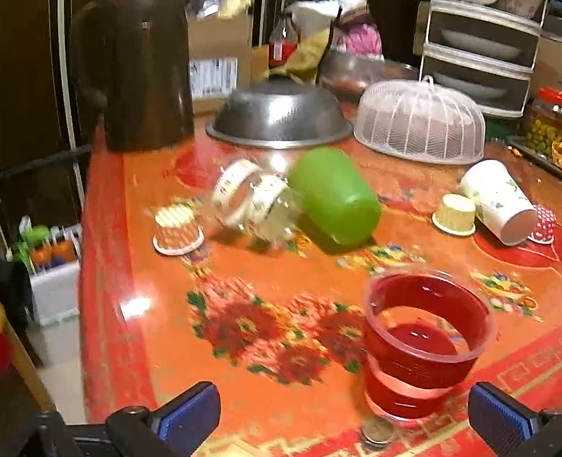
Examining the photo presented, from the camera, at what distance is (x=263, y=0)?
119.0 cm

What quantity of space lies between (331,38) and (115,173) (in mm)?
536

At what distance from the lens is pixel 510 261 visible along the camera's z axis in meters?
0.37

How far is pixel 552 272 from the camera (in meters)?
0.36

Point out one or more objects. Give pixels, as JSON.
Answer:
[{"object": "clear red cup", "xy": [425, 342]}]

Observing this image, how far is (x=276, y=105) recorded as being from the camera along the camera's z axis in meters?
0.63

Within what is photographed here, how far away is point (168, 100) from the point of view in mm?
614

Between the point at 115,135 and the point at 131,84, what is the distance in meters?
0.09

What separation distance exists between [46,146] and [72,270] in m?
0.40

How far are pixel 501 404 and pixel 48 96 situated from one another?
1.30 metres

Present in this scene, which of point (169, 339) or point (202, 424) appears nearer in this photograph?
point (202, 424)

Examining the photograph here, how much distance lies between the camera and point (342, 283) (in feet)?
1.12

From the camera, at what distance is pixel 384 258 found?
37.3 centimetres

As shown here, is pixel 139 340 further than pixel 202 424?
Yes

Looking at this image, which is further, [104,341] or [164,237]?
[164,237]

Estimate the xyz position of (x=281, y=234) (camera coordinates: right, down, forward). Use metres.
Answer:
(0.000, 0.006, 0.376)

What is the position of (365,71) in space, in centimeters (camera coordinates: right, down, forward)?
(17.3, -35.1, 84.0)

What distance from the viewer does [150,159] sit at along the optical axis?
58.8cm
